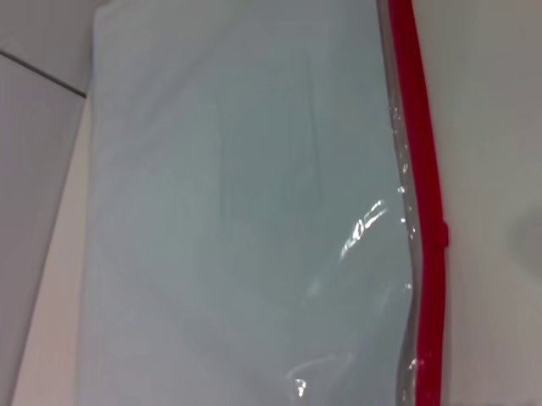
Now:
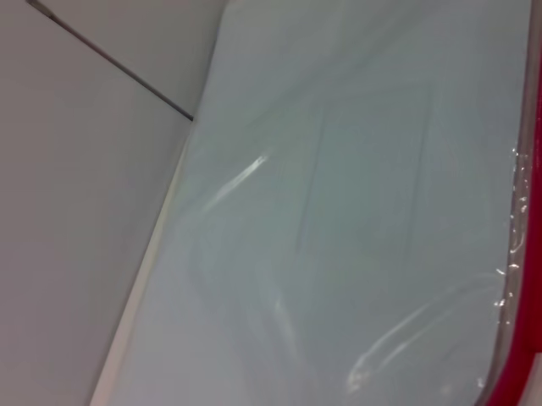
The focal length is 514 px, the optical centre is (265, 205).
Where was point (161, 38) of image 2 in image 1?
[43, 19]
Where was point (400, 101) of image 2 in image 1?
[272, 76]
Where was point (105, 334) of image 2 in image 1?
[26, 309]
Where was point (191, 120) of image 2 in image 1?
[84, 97]
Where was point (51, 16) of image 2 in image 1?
out of view
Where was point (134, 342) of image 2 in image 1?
[54, 313]
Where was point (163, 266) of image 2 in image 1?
[73, 241]
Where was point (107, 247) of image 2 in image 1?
[15, 229]
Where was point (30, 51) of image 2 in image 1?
out of view
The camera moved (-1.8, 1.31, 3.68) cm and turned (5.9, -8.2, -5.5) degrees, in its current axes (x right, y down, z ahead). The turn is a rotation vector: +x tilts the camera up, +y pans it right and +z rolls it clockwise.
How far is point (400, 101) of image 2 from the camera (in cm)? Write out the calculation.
In image 1: (272, 76)
Lens distortion: small
Without the rotation = (272, 76) rotated by (-5.9, 8.2, 5.5) degrees = (355, 134)
Parallax in x = 355 - 400 = -45 px
Pixels from centre = 355 - 265 = 90 px
Depth = (focal length * move right - pixels from centre * move ahead) / parallax = (514 * (-1.8) - 90 * 3.68) / (-45) = (-925.2 - 331.2) / (-45) = -1256.4 / (-45) = 27.9 cm
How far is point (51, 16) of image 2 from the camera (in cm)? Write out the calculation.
In image 1: out of view, so can't triangulate
Depth by eye ≈ 30.2 cm
